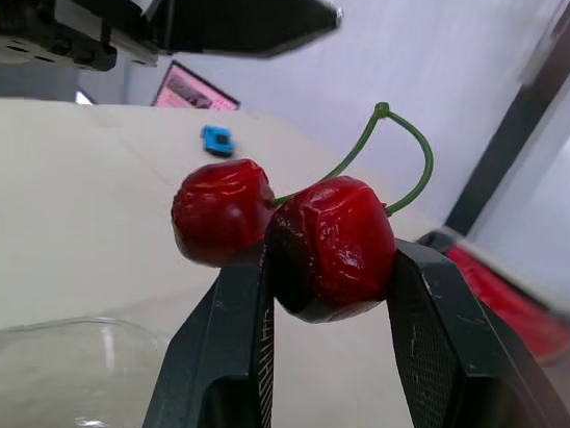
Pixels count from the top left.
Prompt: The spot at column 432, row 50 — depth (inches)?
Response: 31.4 in

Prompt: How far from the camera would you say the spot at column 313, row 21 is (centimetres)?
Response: 14.4 cm

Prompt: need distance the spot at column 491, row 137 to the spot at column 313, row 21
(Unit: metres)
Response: 0.706 m

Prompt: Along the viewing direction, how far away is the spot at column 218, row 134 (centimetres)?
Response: 64.0 cm

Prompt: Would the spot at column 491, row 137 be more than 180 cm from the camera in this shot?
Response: No

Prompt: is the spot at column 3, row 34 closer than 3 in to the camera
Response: No

